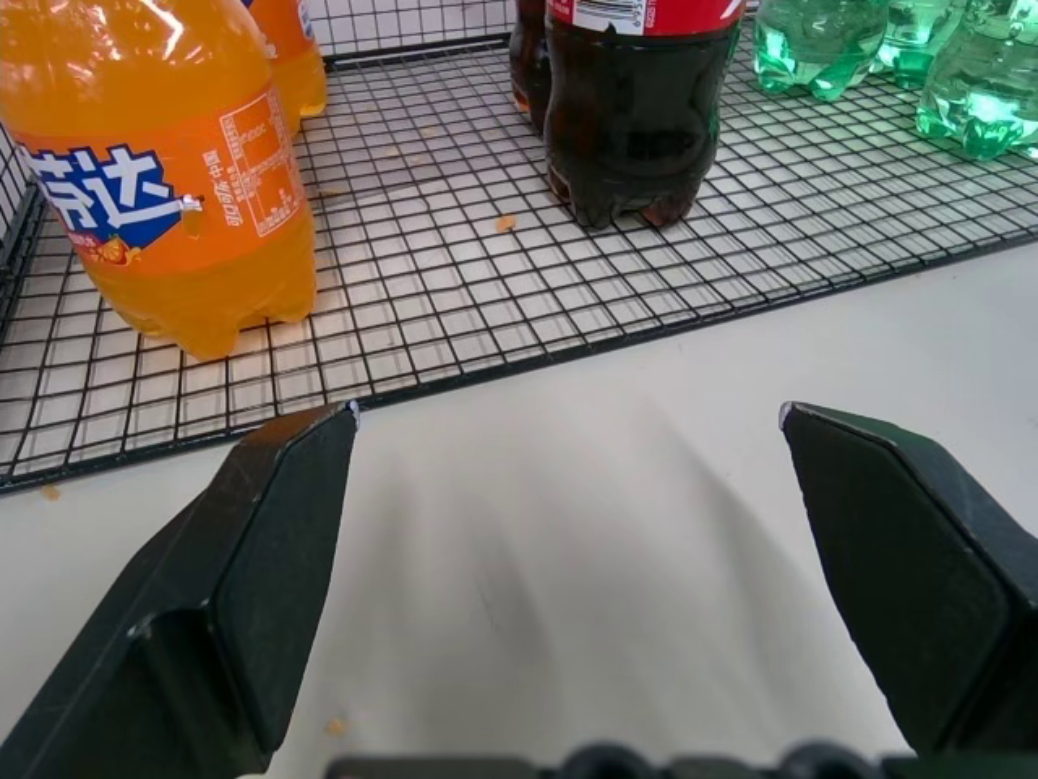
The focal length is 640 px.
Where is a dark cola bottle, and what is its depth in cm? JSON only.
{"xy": [639, 65], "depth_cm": 19.8}
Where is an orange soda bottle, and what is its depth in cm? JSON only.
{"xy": [141, 114], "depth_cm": 14.7}
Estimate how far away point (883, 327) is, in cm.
21.1
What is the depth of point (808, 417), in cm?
10.0
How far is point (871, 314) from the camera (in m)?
0.215
